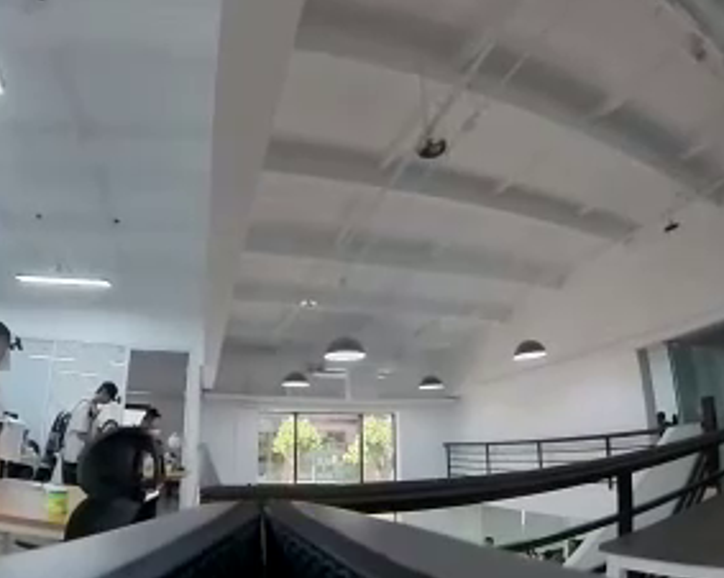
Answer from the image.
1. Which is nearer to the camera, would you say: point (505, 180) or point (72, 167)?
Point (72, 167).
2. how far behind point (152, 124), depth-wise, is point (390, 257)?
Approx. 2.66 m.
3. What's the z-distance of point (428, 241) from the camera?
Approx. 5.63 m.
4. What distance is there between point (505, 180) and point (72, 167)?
Approx. 4.74 m.
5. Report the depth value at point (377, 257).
Approx. 5.54 m.
